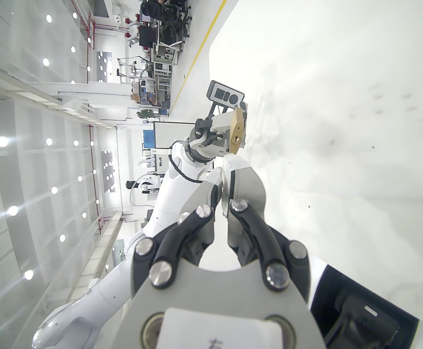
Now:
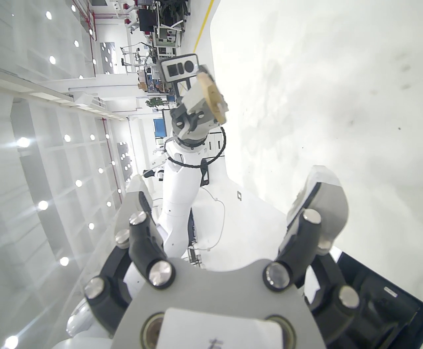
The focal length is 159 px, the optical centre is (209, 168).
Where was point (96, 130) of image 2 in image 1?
[81, 136]
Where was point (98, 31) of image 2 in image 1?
[97, 40]
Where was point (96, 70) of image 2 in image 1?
[89, 77]
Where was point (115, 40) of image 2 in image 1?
[113, 50]
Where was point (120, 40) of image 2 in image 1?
[118, 51]
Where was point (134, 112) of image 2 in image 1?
[123, 122]
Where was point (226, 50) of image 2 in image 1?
[222, 73]
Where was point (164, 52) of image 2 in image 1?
[161, 68]
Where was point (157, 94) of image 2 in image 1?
[149, 107]
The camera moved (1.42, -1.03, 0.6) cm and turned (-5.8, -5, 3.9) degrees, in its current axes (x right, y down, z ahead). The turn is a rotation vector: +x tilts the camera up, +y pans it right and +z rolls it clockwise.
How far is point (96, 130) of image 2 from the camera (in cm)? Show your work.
Match in image 1: (81, 136)
Lens distortion: too large to triangulate
Depth by eye: about 595.0 cm
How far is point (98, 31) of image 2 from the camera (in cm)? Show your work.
Match in image 1: (97, 40)
Lens distortion: too large to triangulate
Depth by eye: about 550.9 cm
